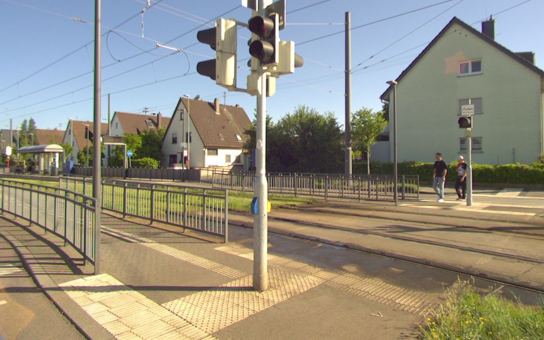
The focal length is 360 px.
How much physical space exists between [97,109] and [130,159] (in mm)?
44501

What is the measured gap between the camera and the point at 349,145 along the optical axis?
22904 millimetres

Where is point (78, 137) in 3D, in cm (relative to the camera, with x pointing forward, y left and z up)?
(7077, 3744, 611)

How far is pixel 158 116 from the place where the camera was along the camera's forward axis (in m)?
63.3

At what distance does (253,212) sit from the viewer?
35.4 feet

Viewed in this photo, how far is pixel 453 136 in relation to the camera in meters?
26.7

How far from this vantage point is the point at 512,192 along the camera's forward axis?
18.4 metres

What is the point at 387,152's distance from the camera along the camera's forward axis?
2993 cm

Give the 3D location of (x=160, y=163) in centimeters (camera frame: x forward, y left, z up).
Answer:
(5586, 1702, 107)

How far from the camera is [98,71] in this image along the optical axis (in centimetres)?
546

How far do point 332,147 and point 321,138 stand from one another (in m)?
1.09

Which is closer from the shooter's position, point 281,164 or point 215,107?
point 281,164

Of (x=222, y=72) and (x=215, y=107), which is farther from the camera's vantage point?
(x=215, y=107)

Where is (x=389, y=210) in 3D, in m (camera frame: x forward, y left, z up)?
(11.17, -3.60, -1.21)

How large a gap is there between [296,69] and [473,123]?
25.9m

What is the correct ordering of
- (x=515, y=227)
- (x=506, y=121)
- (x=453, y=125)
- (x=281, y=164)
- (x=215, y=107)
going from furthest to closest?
(x=215, y=107) > (x=281, y=164) > (x=453, y=125) > (x=506, y=121) > (x=515, y=227)

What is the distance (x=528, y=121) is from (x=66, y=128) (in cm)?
7577

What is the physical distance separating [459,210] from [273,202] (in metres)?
5.98

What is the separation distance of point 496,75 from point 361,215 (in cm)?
2134

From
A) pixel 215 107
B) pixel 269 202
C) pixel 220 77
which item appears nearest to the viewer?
pixel 220 77

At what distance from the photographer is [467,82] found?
26.1m

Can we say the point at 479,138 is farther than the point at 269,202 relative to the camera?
Yes

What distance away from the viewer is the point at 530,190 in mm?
18689
